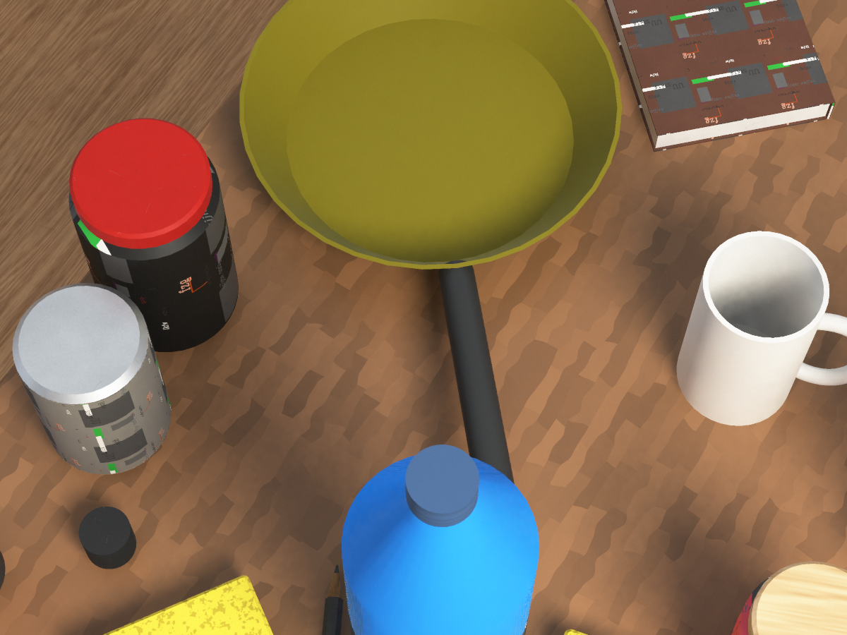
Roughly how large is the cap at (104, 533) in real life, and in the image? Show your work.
Real size ≈ 3.6 cm
Endpoints: (94, 509), (120, 566)
Size in pixels = √((120 - 94)² + (566 - 509)²) = 63 px
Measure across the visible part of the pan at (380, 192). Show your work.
Real size ≈ 18.8 cm
Endpoints: (246, 152), (537, 240)
Size in pixels = √((537 - 246)² + (240 - 152)²) = 304 px
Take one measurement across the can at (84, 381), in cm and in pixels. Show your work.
Real size ≈ 7.2 cm
Endpoints: (30, 399), (156, 358)
Size in pixels = √((156 - 30)² + (399 - 358)²) = 133 px
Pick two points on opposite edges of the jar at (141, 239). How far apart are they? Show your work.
Real size ≈ 8.2 cm
Endpoints: (86, 258), (224, 211)
Size in pixels = √((224 - 86)² + (258 - 211)²) = 146 px
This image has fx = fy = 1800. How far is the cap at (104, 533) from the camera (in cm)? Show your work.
Depth = focal length · real size / size in pixels = 1800 · 3.6 / 63 = 102.9 cm
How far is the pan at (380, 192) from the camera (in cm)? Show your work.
Depth = focal length · real size / size in pixels = 1800 · 18.8 / 304 = 111.3 cm
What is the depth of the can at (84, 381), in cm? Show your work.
Depth = focal length · real size / size in pixels = 1800 · 7.2 / 133 = 97.4 cm
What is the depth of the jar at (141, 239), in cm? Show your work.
Depth = focal length · real size / size in pixels = 1800 · 8.2 / 146 = 101.1 cm
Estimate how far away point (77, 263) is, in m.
2.000
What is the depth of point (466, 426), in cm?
101.4
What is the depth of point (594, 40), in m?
1.151
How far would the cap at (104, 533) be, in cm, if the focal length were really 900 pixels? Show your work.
Depth = focal length · real size / size in pixels = 900 · 3.6 / 63 = 51.4 cm
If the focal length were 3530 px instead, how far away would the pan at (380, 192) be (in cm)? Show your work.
Depth = focal length · real size / size in pixels = 3530 · 18.8 / 304 = 218.3 cm
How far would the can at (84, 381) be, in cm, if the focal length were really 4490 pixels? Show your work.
Depth = focal length · real size / size in pixels = 4490 · 7.2 / 133 = 243.1 cm
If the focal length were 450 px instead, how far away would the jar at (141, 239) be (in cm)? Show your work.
Depth = focal length · real size / size in pixels = 450 · 8.2 / 146 = 25.3 cm
